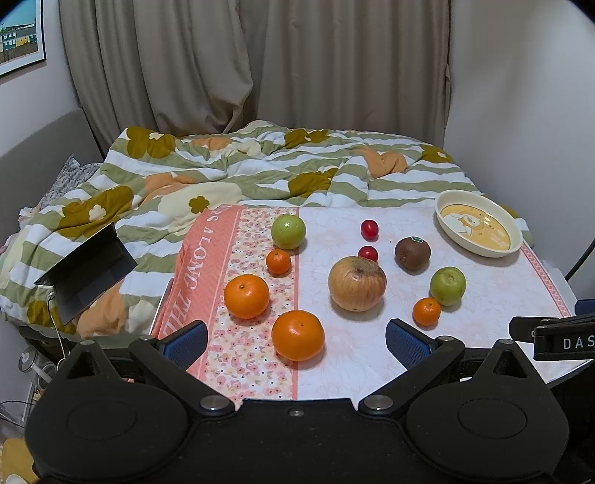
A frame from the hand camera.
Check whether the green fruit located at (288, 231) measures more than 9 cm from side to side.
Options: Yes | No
No
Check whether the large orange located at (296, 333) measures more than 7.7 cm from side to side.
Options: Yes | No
No
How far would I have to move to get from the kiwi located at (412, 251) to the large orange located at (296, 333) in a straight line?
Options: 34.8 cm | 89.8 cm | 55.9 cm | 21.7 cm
21.7 cm
